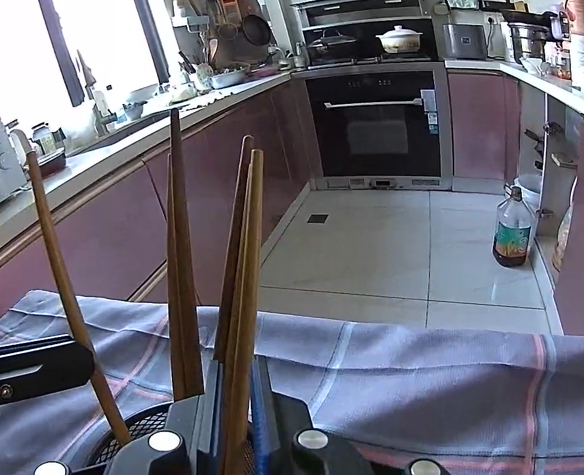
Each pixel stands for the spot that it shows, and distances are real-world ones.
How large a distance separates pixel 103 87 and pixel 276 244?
45.72 inches

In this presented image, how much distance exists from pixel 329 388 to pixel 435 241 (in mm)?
1611

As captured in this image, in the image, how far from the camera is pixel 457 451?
0.619ft

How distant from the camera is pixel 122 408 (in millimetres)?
256

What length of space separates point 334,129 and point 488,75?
3.315 ft

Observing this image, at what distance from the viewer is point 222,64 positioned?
215.0 centimetres

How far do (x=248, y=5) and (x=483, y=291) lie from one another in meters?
2.392

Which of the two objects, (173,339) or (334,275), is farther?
(334,275)

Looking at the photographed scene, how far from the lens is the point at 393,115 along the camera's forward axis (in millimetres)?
2022

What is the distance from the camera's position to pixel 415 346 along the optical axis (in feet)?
0.866

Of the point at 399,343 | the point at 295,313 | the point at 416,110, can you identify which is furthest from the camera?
the point at 416,110

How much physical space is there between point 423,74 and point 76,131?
5.787 feet

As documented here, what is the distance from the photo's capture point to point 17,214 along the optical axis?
1.972ft

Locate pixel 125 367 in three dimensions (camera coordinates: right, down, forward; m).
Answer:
(-0.154, 0.120, 0.302)

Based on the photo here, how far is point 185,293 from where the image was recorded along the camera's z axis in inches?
5.71

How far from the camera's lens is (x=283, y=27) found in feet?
7.729

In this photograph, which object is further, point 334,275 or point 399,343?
point 334,275

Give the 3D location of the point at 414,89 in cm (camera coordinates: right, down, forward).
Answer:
(71.2, -84.1, 189.0)

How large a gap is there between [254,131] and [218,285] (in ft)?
2.478

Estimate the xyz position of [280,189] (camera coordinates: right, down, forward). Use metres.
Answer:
(-0.056, -0.262, 1.977)

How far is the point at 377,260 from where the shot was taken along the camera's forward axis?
165.6 centimetres

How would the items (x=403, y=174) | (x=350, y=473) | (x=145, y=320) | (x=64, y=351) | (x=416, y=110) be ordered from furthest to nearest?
(x=403, y=174) → (x=416, y=110) → (x=145, y=320) → (x=64, y=351) → (x=350, y=473)

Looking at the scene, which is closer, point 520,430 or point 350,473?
point 350,473
